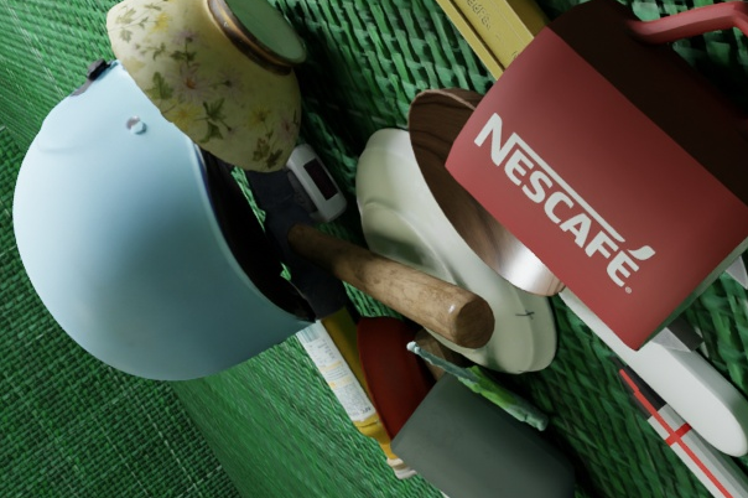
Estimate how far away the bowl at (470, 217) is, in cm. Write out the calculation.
Endpoints: (433, 89), (521, 290)
Actual span ≈ 10.9 cm
Span in the image = √((521 − 433)² + (290 − 89)²) = 219 px
Focal length ≈ 1140 px
Distance = focal length × actual span ÷ span in the image = 1140 × 10.9 ÷ 219 = 56.7 cm
